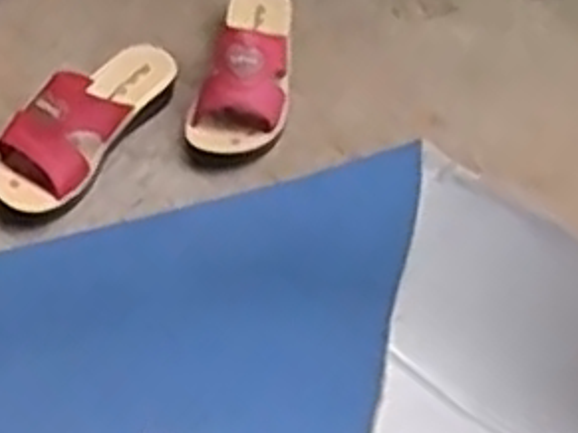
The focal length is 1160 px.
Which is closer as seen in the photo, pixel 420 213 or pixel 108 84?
pixel 420 213

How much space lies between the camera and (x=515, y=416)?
926 millimetres

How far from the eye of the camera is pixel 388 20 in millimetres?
1219

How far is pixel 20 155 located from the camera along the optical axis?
3.342 ft

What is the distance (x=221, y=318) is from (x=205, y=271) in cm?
4.0

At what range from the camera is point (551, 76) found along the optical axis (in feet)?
3.971

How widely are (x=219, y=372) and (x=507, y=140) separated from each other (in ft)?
1.300

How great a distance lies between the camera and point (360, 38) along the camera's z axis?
1.199 meters

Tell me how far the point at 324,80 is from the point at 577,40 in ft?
0.945

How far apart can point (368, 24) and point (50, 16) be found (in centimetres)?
32.6

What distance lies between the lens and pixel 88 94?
1.040m

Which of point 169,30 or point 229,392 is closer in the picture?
point 229,392

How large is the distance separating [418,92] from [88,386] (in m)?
0.462

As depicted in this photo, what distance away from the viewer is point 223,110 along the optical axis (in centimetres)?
107.2

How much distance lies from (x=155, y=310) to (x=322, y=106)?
31.8cm

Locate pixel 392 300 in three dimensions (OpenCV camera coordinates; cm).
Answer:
(8.4, 7.0, 95.5)

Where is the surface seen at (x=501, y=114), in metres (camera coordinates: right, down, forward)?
(0.207, -0.100, 1.161)

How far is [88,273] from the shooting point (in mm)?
922

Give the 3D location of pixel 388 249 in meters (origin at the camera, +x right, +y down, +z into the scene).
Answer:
(0.080, 0.027, 0.950)

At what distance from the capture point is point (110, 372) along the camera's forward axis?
0.909 m

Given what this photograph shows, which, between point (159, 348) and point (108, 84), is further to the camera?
point (108, 84)
